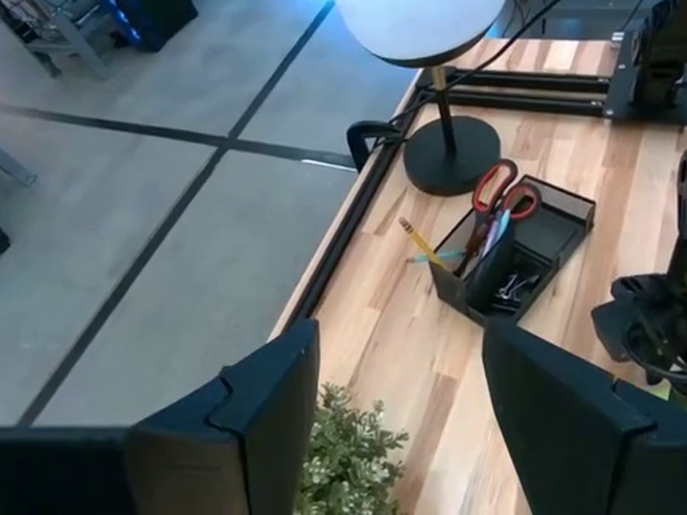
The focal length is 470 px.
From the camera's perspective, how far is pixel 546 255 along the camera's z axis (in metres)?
0.593

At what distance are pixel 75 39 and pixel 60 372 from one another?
87.56 inches

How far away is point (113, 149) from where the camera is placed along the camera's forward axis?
2.619 m

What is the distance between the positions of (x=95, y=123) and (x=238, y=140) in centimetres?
109.5

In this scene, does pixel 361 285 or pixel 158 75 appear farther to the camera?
pixel 158 75

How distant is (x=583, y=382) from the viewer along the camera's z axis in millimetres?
70

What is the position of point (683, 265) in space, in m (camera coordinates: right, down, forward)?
(0.281, 0.007, 0.369)

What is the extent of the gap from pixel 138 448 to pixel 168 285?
6.671ft

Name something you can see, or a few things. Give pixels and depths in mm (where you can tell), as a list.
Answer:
- organizer (574, 212): 605 mm
- pencil (415, 238)
- scissors (495, 193): 513 mm

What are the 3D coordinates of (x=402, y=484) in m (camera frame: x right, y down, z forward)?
(0.066, 0.253, 0.509)

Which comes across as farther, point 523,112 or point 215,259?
point 215,259

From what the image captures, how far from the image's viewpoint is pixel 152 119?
105.47 inches

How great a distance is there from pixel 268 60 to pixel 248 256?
1370 millimetres

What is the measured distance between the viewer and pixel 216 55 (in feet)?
9.468

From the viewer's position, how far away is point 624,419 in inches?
2.34

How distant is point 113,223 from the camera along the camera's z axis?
2258 millimetres

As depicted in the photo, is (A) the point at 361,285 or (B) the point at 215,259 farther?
(B) the point at 215,259

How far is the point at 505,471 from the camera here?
48.6 cm
